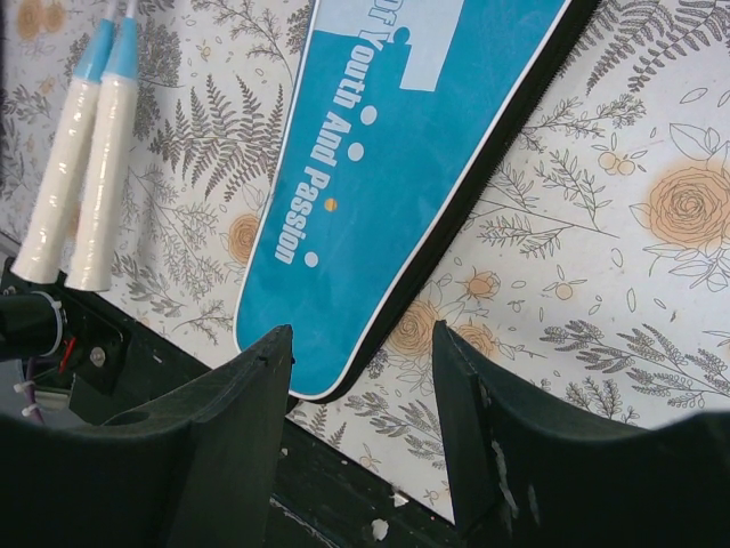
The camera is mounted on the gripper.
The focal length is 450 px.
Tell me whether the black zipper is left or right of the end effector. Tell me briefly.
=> Easy: right.
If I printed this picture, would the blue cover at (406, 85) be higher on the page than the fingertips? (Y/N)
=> Y.
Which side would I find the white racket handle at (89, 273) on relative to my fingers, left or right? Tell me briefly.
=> From what I can see, left.
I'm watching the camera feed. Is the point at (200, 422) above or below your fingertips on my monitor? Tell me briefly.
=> In the camera image, the point at (200, 422) is below the fingertips.
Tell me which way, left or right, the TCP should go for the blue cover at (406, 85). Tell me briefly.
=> Confirmed: right.
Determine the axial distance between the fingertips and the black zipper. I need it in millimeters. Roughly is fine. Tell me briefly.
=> Roughly 180 millimeters.
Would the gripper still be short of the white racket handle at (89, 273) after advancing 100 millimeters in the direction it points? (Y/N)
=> Y
